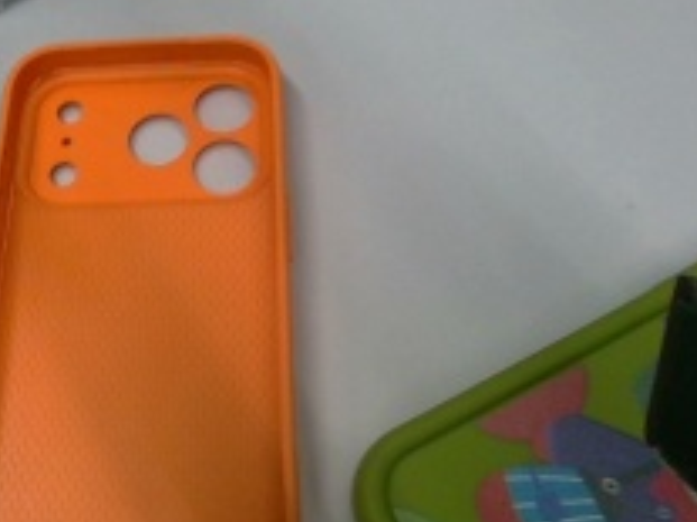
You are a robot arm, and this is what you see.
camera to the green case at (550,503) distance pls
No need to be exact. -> 16 centimeters, roughly.
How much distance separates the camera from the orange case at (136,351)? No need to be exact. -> That's 17 centimeters.
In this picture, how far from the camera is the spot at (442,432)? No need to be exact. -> Somewhere near 16 centimeters.
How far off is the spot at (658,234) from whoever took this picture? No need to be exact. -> The spot at (658,234) sits about 20 centimeters away.
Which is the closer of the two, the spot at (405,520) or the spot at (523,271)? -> Pretty sure it's the spot at (405,520).
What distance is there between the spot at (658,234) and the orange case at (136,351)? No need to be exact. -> My estimate is 13 centimeters.
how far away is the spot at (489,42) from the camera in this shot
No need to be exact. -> Approximately 22 centimeters.
